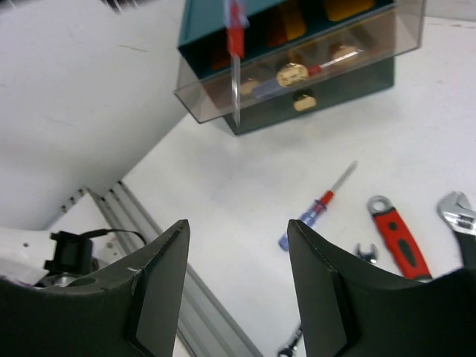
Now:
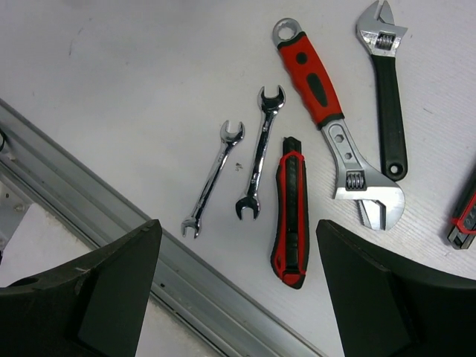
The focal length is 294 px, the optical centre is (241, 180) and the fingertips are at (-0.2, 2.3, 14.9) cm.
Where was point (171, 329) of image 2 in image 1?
out of view
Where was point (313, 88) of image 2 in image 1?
[403, 250]
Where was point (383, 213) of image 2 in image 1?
out of view
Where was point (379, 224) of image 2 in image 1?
out of view
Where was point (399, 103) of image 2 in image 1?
out of view
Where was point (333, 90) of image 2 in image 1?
[421, 255]
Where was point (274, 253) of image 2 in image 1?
out of view
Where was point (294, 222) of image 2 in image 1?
out of view
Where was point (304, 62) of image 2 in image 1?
[395, 229]
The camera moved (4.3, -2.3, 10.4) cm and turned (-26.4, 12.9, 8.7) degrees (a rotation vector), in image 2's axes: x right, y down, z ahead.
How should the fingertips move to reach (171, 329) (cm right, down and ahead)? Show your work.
In image 1: out of view, so can't triangulate
Estimated depth ≈ 34.3 cm
Right of the camera ≈ -8.3 cm
Down from the camera ≈ 17.6 cm
Offset = (right, down, depth) − fingertips = (-8.3, 17.6, 34.3) − (-0.2, 2.3, 14.9) = (-8.1, 15.3, 19.4) cm
Between the fingers? no
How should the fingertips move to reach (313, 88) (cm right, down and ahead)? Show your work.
In image 1: (403, 250)
Lens distortion: small, but the parallax is too slight for a reliable depth
Estimated depth ≈ 31.1 cm
Right of the camera ≈ 7.7 cm
Down from the camera ≈ -9.9 cm
Offset = (right, down, depth) − fingertips = (7.7, -9.9, 31.1) − (-0.2, 2.3, 14.9) = (7.9, -12.2, 16.2) cm
Between the fingers? no
